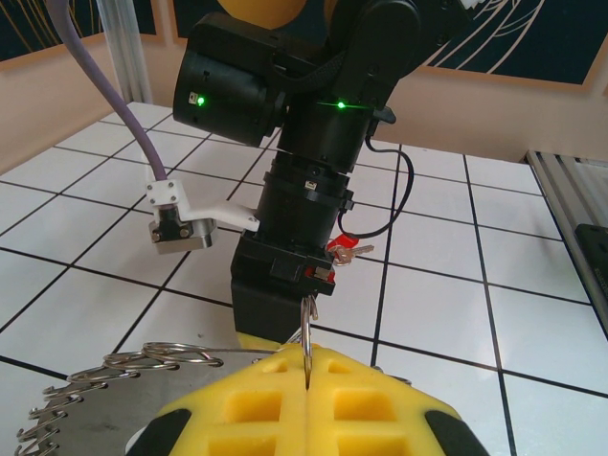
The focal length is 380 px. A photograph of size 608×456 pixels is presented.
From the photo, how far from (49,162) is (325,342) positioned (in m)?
0.461

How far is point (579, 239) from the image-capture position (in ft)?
1.436

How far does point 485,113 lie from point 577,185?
0.572 feet

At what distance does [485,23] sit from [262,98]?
1.568ft

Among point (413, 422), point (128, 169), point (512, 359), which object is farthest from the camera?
point (128, 169)

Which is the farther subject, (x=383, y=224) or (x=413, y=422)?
(x=383, y=224)

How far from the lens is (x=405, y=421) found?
61mm

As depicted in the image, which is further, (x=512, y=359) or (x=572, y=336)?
(x=572, y=336)

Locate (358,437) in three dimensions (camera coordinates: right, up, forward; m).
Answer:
(0.009, -0.033, 0.059)

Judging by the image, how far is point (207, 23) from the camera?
216 millimetres

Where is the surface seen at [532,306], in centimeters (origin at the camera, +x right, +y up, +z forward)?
(21.9, -7.5, 35.9)

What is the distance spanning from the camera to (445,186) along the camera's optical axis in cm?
52.4

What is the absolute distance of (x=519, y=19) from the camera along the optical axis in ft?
1.742

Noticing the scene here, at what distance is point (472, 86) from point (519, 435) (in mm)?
509

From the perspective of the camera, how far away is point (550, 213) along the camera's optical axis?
0.485 meters

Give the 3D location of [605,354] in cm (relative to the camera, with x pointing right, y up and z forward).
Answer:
(25.6, -10.8, 31.9)

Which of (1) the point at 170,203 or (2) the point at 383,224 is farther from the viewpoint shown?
(2) the point at 383,224

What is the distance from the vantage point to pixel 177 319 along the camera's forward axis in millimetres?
326

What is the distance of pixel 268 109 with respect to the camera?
23.3 centimetres

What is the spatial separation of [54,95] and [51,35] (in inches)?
3.33

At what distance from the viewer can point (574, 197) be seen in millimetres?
516

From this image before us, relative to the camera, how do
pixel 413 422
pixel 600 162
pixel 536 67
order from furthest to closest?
pixel 600 162 → pixel 536 67 → pixel 413 422

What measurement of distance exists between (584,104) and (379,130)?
0.309m
